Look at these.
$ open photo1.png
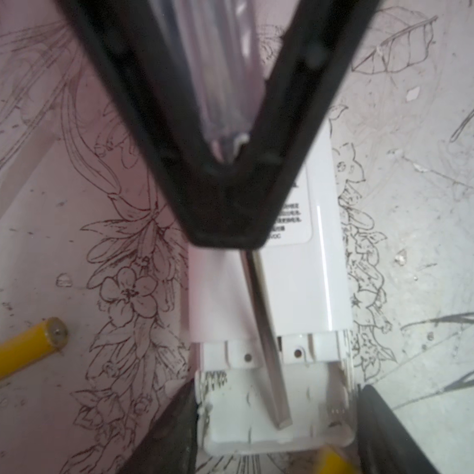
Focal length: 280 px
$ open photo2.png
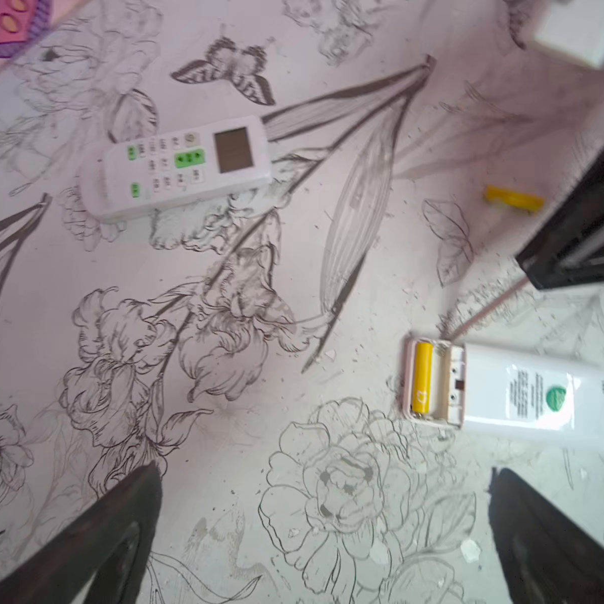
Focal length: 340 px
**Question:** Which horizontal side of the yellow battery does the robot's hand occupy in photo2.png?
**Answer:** Left

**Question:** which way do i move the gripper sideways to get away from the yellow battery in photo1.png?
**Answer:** Right

